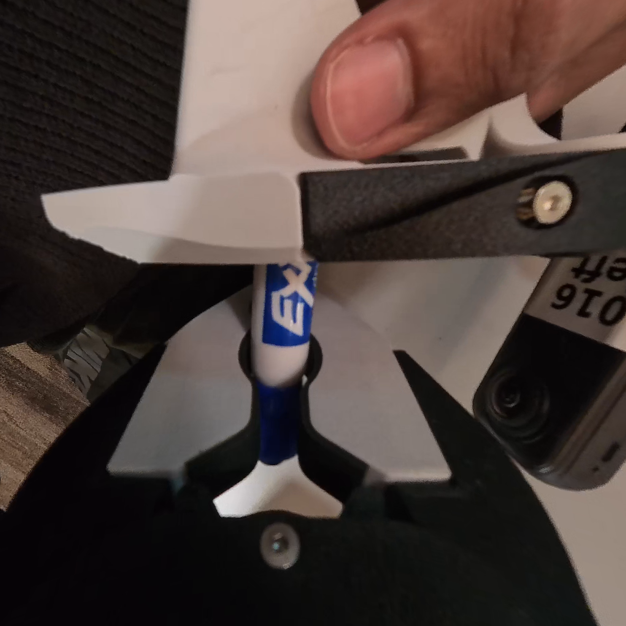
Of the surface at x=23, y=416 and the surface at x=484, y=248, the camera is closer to the surface at x=484, y=248.
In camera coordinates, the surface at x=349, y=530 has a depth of 53 mm.
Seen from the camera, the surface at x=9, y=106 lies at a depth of 115 mm.
